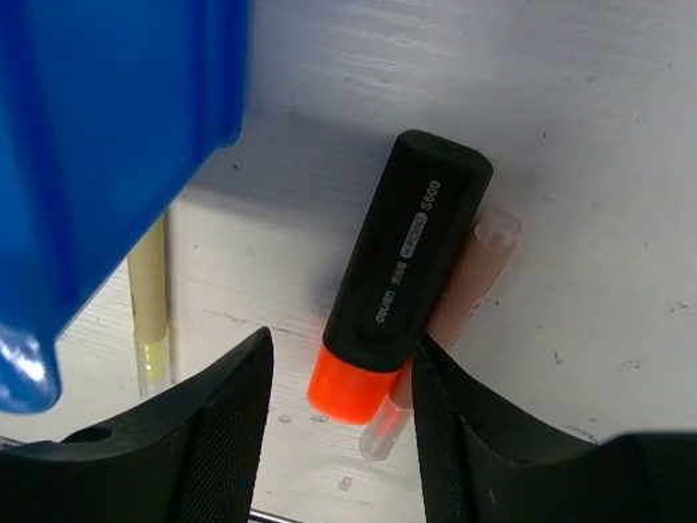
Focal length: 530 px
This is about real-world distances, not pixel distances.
[request] Between point <581, 94> and point <575, 420>, how far is it? Tell me briefly.
[reply] roughly 11.8cm
[request] how far apart point <570, 295> and point <69, 416>
Tell me briefly.
[reply] About 24.6cm.
[request] Guess how far point <570, 295> is from the lens. Answer in a sentence.
[reply] That's 14.7cm.
